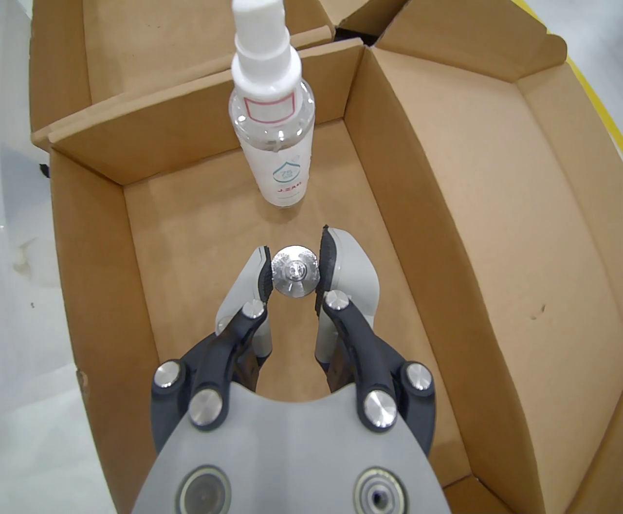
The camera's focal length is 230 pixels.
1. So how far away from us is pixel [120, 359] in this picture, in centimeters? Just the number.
14.6
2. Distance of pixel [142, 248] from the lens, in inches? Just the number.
7.6
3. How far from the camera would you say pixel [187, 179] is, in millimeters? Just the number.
201
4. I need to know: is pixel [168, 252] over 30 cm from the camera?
no
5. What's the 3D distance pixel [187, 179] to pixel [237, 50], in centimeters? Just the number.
14.7
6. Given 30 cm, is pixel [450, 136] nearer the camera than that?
yes
